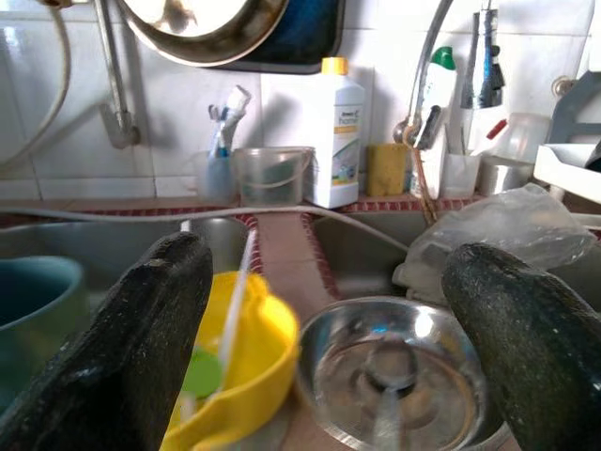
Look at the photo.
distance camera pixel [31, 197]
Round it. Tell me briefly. In this image, the depth of pixel [31, 197] is roughly 63cm.
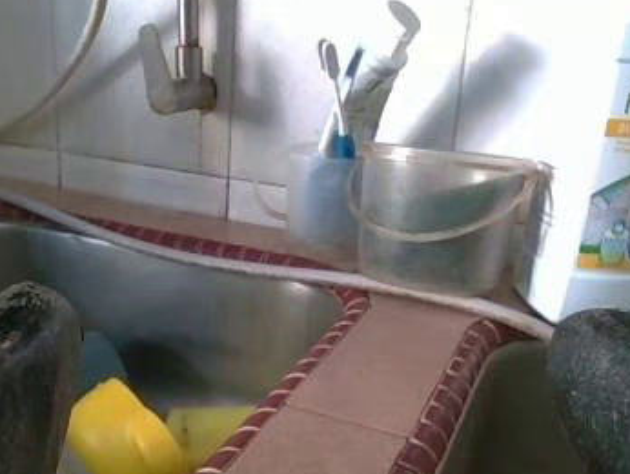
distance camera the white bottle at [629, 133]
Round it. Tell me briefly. In this image, the depth of the white bottle at [629, 133] is roughly 43cm.
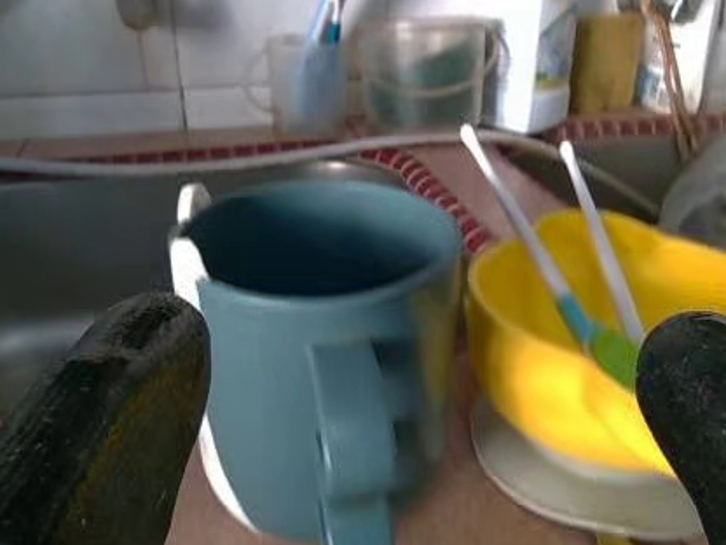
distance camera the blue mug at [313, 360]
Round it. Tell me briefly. In this image, the depth of the blue mug at [313, 360] is roughly 16cm.
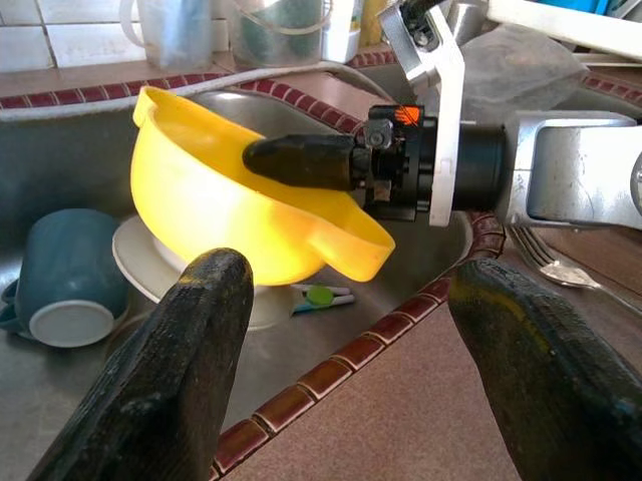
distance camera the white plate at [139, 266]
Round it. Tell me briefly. In this image, the depth of the white plate at [139, 266] is roughly 20cm.
